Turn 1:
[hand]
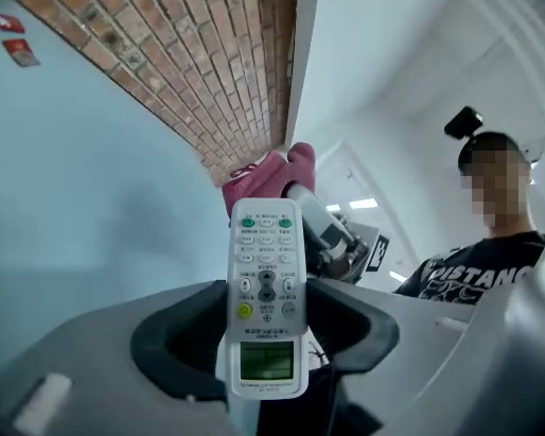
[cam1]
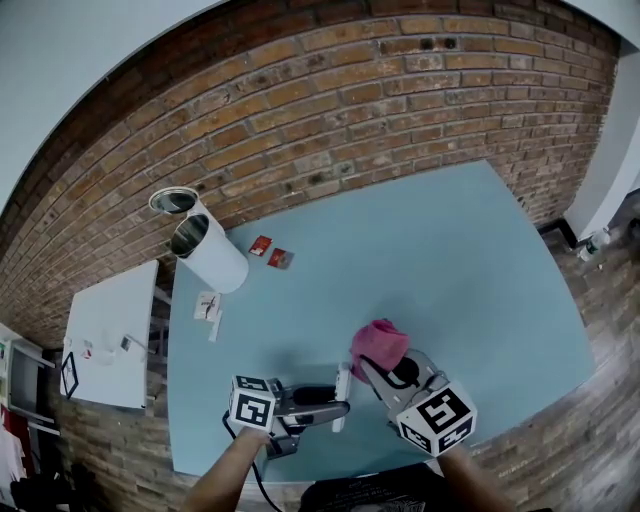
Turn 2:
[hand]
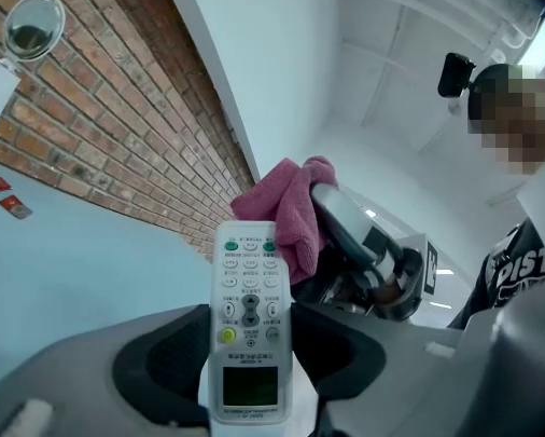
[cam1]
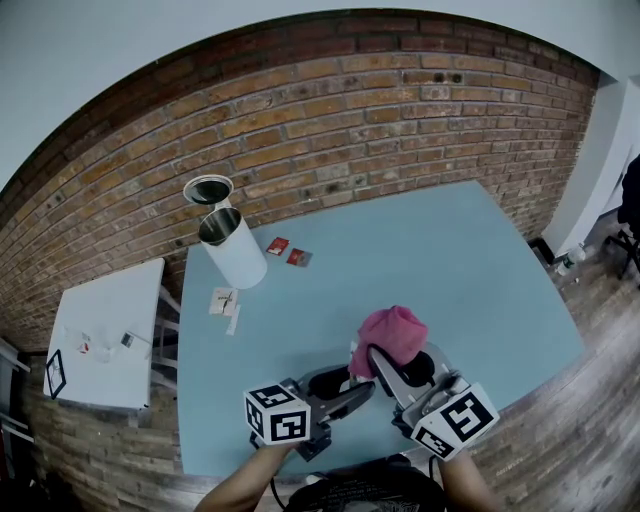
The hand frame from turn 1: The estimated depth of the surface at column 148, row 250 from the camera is 18.9 centimeters.
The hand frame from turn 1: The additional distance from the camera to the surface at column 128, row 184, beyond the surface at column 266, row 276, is 10.0 centimeters.
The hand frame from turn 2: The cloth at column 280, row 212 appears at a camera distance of 11.1 centimeters.
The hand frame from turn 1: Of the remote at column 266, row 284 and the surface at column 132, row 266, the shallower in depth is the remote at column 266, row 284.
